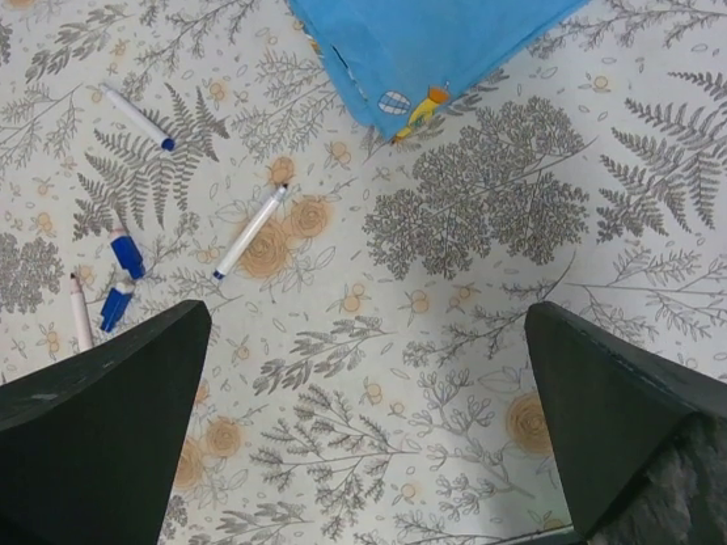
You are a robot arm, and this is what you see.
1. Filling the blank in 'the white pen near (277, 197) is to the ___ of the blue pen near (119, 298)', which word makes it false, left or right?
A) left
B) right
A
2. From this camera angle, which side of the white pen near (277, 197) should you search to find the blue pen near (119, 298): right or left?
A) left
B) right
A
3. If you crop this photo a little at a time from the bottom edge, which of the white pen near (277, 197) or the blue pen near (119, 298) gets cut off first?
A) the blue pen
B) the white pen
A
